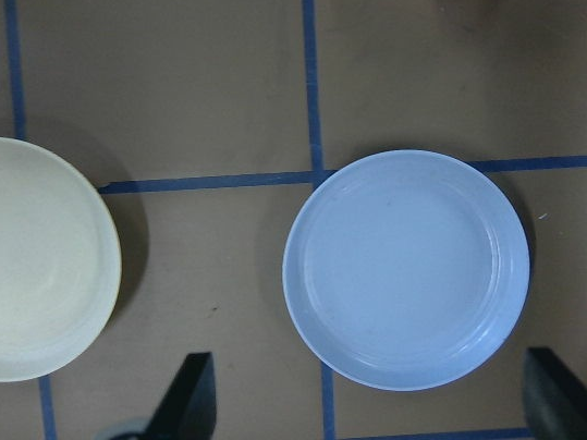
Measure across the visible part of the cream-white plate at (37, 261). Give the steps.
Actual size ≈ 18.2 cm
Opposite edges: (49, 151), (49, 373)
Apparent size = 373 - 151 = 222 px
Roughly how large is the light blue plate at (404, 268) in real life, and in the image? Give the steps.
Actual size ≈ 20.3 cm
Opposite edges: (318, 358), (493, 183)
Apparent size = √((493 - 318)² + (358 - 183)²) = 247 px
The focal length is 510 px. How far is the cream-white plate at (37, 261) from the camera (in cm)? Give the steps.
Distance from the camera = focal length · actual size / apparent size = 510 · 18.2 / 222 = 41.8 cm
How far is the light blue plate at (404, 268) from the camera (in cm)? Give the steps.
Distance from the camera = focal length · actual size / apparent size = 510 · 20.3 / 247 = 41.9 cm
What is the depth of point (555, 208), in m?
0.431
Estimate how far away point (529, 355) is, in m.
0.142
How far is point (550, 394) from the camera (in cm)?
12.8
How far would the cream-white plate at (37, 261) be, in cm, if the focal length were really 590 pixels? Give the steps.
Distance from the camera = focal length · actual size / apparent size = 590 · 18.2 / 222 = 48.4 cm
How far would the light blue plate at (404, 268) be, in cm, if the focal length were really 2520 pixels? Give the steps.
Distance from the camera = focal length · actual size / apparent size = 2520 · 20.3 / 247 = 207.1 cm
